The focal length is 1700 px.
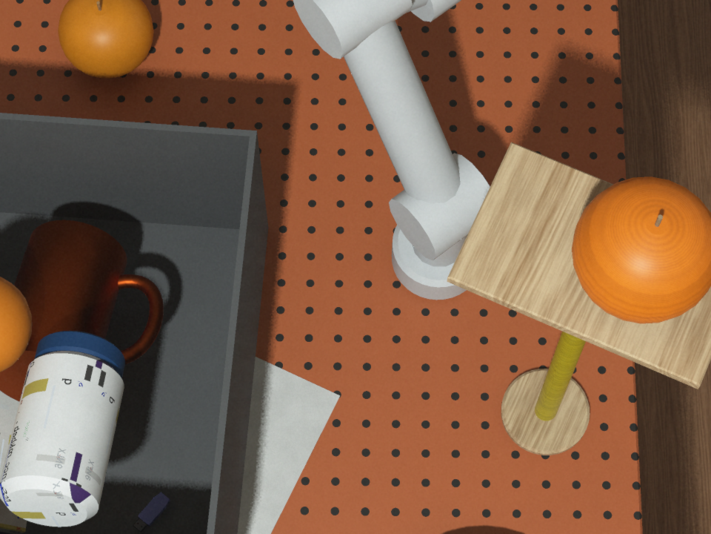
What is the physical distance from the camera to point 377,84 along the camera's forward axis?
1.10m

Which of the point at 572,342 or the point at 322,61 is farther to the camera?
the point at 322,61

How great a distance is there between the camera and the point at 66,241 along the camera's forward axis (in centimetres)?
118.3

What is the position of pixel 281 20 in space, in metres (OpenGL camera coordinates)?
(-0.059, 0.196, -1.358)

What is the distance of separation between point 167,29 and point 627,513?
520mm

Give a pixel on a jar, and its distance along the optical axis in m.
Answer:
(64, 430), 1.050 m

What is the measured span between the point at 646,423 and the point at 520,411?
761 mm

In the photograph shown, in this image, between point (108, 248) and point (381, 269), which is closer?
point (108, 248)

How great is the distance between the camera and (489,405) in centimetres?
124.5

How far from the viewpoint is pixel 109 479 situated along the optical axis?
122.1 centimetres

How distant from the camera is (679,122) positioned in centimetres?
209.8

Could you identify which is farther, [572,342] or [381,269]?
[381,269]

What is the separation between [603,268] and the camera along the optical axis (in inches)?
35.04

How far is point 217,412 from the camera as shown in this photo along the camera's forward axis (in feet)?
4.06

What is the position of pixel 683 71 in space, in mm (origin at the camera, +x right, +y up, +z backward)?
(408, 243, -2123)

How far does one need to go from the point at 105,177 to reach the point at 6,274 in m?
0.12

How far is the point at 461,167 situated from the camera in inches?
46.27

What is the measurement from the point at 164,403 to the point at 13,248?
0.555 ft
